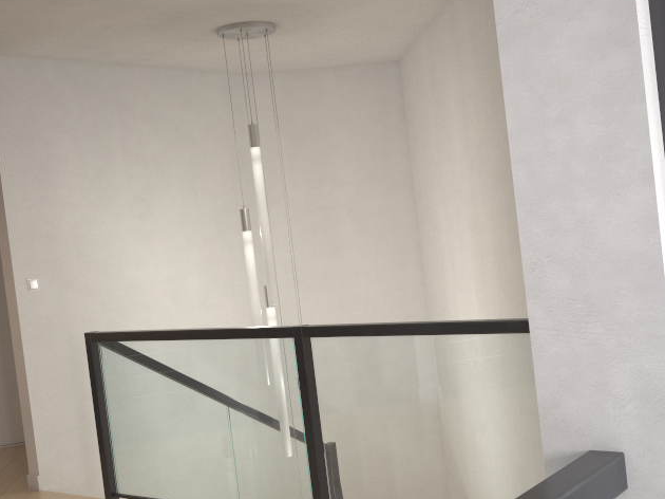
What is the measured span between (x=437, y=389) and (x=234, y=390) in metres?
1.17

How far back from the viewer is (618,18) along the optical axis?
1155mm

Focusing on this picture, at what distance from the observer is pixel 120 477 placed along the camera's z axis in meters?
5.14

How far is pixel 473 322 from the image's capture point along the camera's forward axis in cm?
358

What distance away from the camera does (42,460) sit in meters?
5.98

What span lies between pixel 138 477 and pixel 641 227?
14.1ft

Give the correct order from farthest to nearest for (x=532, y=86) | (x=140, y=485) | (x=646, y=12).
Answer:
(x=140, y=485), (x=532, y=86), (x=646, y=12)

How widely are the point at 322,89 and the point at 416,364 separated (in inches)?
168

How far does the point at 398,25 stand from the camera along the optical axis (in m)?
6.26

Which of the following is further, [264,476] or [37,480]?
[37,480]

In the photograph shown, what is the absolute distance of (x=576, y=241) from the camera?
122 cm

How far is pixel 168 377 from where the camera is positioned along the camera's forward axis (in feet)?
15.8

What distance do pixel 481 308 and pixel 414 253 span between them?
200 cm

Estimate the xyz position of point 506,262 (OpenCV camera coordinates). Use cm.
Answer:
(95, 7, 509)

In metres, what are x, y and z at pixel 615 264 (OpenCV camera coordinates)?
(0.37, 0.02, 1.19)

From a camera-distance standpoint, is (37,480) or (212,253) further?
(212,253)

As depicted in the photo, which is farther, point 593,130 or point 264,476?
point 264,476

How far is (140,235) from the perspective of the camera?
6672 mm

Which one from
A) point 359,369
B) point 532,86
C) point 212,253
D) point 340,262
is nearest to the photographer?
point 532,86

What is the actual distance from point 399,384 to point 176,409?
1425 mm

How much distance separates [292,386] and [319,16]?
2524mm

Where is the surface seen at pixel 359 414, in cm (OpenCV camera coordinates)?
(12, 71, 402)

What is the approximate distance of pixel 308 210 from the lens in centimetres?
766
